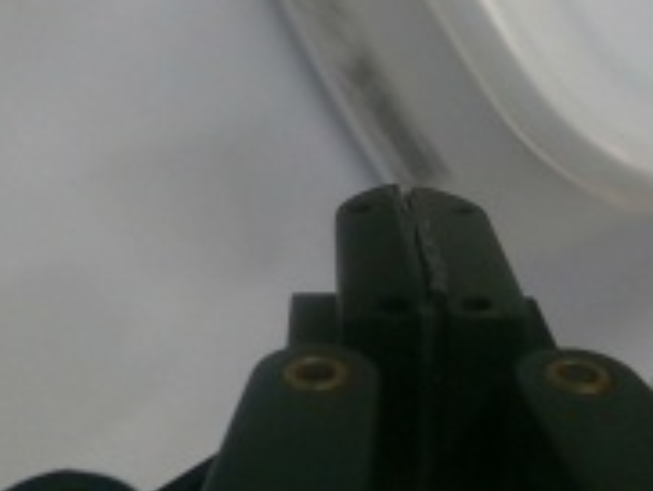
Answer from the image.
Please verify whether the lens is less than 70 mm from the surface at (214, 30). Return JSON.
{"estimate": false}
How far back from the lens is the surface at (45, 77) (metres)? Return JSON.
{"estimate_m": 0.148}
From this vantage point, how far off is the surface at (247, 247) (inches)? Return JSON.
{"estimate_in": 5.9}
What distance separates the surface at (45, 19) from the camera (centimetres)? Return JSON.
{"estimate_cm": 15.1}
